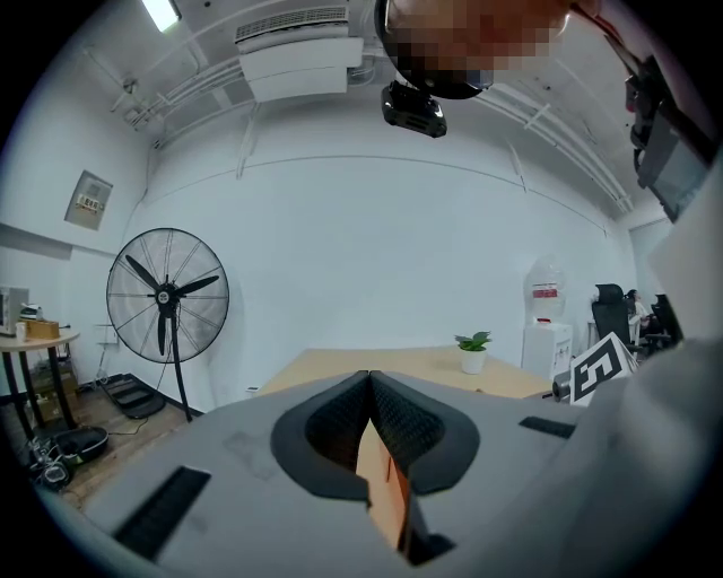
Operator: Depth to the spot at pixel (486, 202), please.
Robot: I'd estimate 110.3 centimetres.
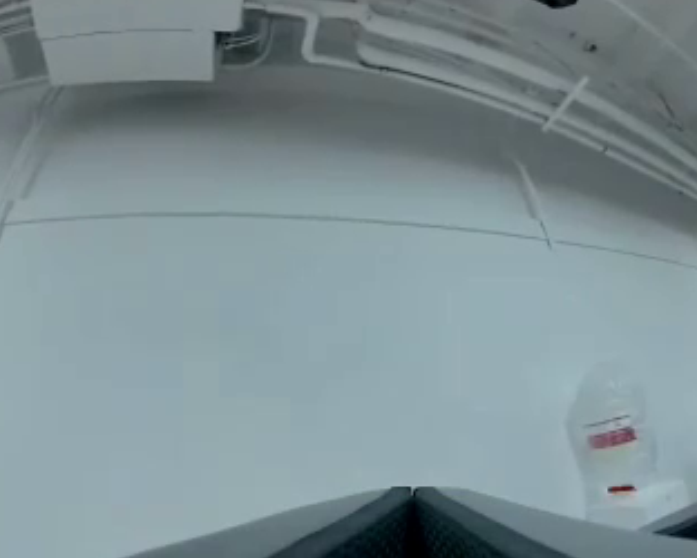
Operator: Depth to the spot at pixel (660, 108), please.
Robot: I'd estimate 221.7 centimetres.
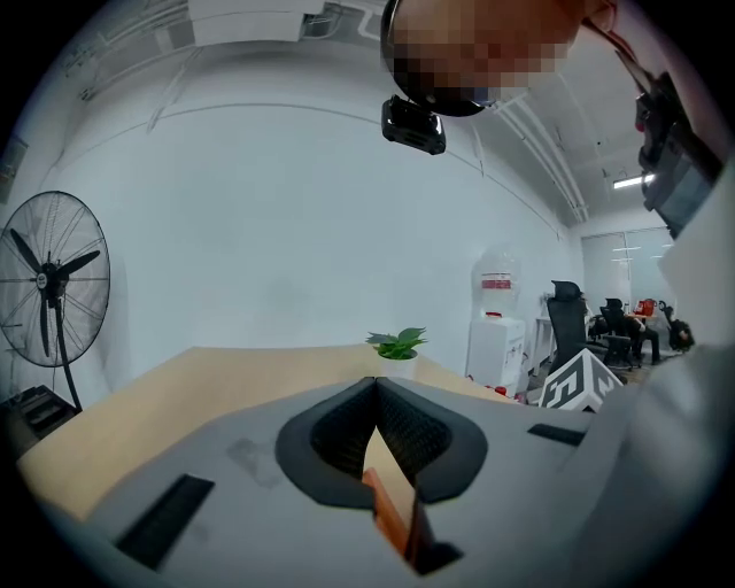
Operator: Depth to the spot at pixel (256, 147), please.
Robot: I'd estimate 62.3 centimetres.
